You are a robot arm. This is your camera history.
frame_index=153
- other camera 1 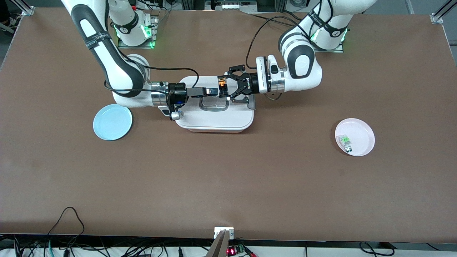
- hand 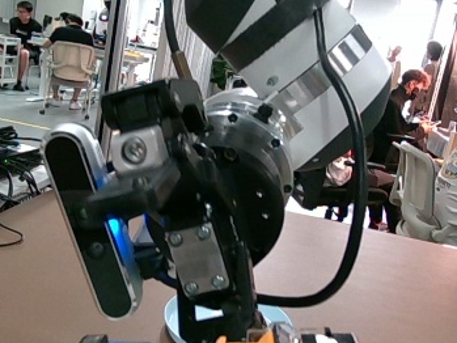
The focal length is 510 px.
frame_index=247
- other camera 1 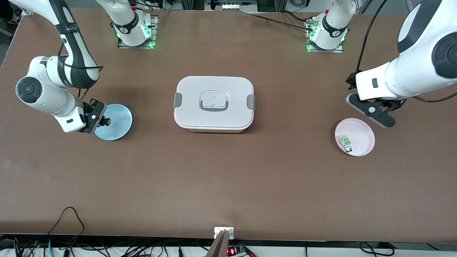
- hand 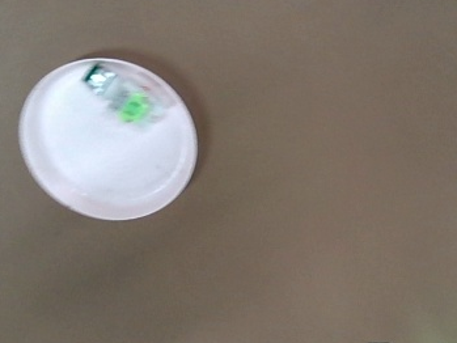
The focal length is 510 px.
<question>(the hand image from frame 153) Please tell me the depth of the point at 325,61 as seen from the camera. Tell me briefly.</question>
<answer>The point at 325,61 sits 34.4 centimeters from the camera.</answer>
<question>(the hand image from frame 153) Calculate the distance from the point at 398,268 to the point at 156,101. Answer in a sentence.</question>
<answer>Measured point to point, the point at 398,268 and the point at 156,101 are 98.6 centimeters apart.</answer>
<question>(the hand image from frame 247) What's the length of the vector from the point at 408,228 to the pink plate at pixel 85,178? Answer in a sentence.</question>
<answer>The direct distance between the point at 408,228 and the pink plate at pixel 85,178 works out to 38.2 centimeters.</answer>
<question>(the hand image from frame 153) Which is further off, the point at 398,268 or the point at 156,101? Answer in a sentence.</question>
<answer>Ranking the point at 398,268 and the point at 156,101 by depth, the farther comes out as the point at 398,268.</answer>
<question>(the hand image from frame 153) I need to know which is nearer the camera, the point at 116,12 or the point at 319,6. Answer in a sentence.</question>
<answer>Comparing how far the point at 116,12 and the point at 319,6 are from the camera, the nearer is the point at 319,6.</answer>
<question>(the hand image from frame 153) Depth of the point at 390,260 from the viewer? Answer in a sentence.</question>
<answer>The point at 390,260 appears at a camera distance of 116.2 centimeters.</answer>
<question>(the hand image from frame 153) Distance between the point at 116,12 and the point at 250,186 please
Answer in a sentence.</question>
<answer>Taking depth into account, the point at 116,12 and the point at 250,186 are 112.5 centimeters apart.</answer>
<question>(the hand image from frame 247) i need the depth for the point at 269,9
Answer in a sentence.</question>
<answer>The point at 269,9 appears at a camera distance of 50.3 centimeters.</answer>
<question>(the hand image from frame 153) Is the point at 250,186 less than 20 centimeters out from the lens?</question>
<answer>Nope.</answer>
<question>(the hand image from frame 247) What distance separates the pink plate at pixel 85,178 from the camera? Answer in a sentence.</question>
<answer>As far as I can tell, the pink plate at pixel 85,178 is 58.1 centimeters from the camera.</answer>
